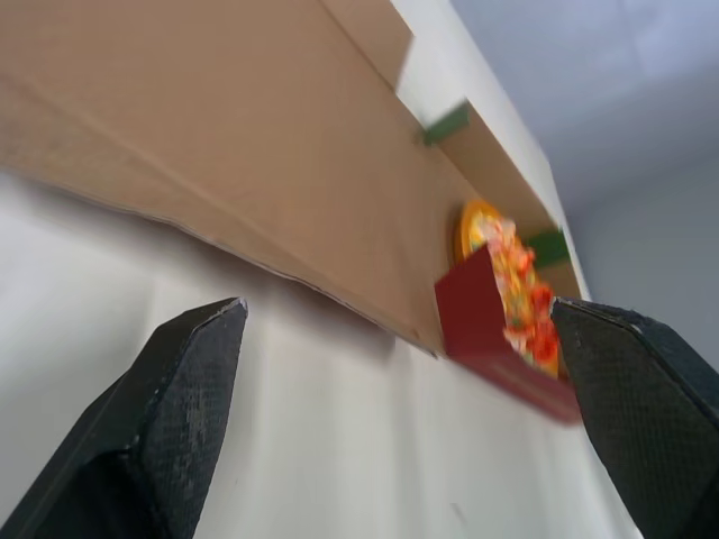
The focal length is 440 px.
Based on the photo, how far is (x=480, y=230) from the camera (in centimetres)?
34.6

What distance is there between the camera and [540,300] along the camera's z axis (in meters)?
0.356

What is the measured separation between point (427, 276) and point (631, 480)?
0.207 meters

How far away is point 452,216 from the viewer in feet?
1.173

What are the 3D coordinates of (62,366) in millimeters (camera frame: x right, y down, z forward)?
(-70, 23, 103)

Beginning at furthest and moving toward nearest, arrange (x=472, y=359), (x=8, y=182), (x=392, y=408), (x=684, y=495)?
(x=472, y=359) > (x=392, y=408) > (x=8, y=182) > (x=684, y=495)

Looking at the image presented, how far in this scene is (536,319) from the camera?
0.338 meters

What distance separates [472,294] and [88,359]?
19.0cm

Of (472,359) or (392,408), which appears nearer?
(392,408)

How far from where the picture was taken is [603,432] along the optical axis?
81mm

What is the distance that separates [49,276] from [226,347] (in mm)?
56

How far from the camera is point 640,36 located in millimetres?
828

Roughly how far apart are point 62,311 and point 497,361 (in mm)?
216

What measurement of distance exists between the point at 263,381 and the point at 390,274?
0.359 feet

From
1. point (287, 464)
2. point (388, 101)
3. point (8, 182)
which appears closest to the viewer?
point (8, 182)

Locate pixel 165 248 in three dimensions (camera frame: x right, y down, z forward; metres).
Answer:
(-0.059, -0.006, 0.132)

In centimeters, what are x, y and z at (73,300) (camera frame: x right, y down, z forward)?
(-7.2, 0.8, 10.9)

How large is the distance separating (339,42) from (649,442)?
28.9 cm

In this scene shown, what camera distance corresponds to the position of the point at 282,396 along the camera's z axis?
0.151m

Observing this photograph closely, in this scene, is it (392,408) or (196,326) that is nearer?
(196,326)

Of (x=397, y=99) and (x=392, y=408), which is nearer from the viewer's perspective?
(x=392, y=408)

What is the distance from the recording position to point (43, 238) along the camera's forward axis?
10.8cm

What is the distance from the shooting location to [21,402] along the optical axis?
0.094 m
